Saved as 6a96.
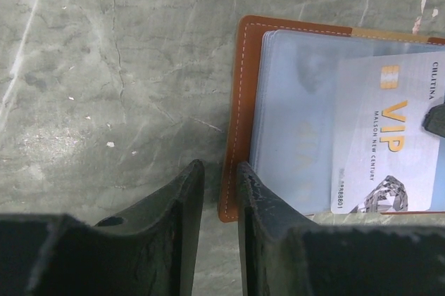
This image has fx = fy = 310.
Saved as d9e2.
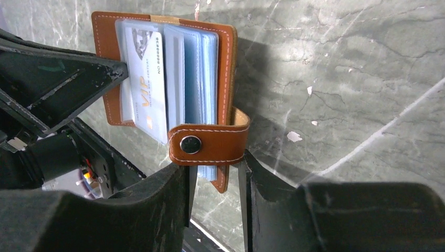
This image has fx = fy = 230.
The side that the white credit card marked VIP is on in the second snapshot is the left.
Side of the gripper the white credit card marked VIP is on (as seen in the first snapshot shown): right
